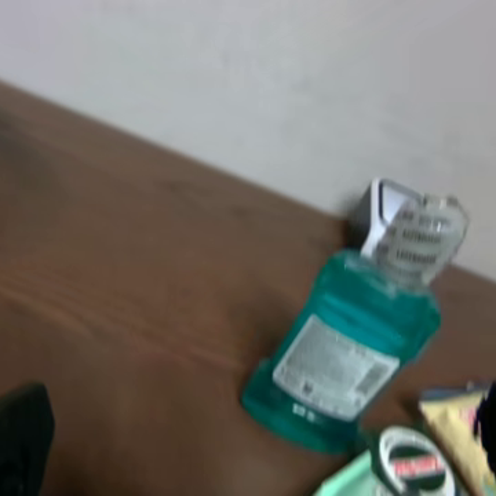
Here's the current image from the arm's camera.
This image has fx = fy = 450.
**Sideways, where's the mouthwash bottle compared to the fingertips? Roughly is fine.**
Right by 6 cm

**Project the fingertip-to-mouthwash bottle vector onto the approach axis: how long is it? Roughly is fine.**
13 cm

